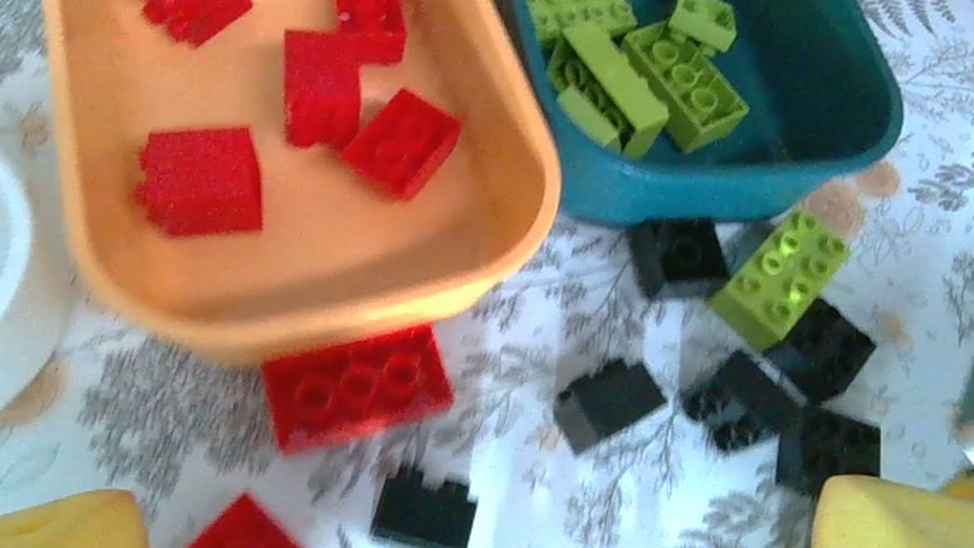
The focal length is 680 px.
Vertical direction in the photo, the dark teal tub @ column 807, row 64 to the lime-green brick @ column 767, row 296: down.
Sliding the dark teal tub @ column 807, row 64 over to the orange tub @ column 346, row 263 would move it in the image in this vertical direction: down.
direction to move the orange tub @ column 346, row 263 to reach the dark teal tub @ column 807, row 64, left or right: right
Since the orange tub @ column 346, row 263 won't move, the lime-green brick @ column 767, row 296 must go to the left in the image to meet it.
